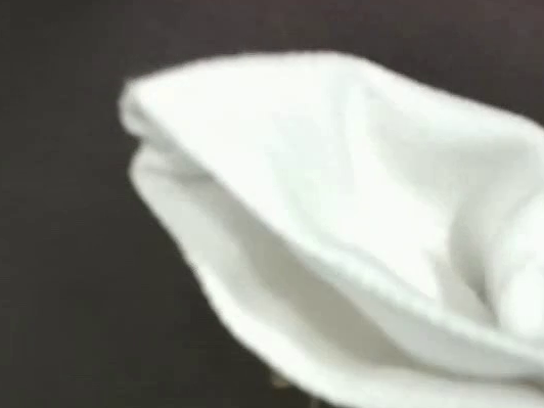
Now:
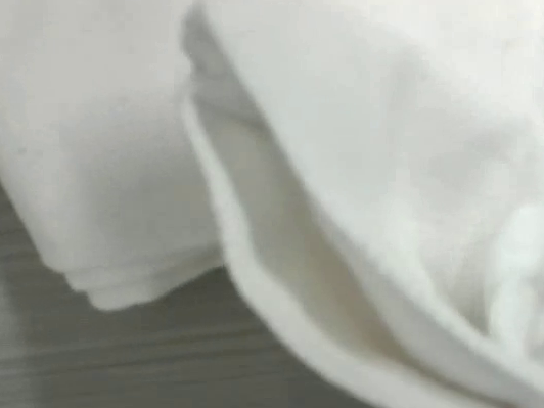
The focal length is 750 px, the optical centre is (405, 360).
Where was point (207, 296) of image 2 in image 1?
out of view
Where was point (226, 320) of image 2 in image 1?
out of view
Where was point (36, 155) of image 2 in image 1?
out of view
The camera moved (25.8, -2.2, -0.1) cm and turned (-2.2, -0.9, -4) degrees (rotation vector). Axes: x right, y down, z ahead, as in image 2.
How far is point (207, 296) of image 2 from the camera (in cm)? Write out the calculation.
In image 1: out of view, so can't triangulate
Depth by eye ≈ 18.6 cm
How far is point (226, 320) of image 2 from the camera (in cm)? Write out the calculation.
In image 1: out of view, so can't triangulate
Depth by eye ≈ 18.9 cm
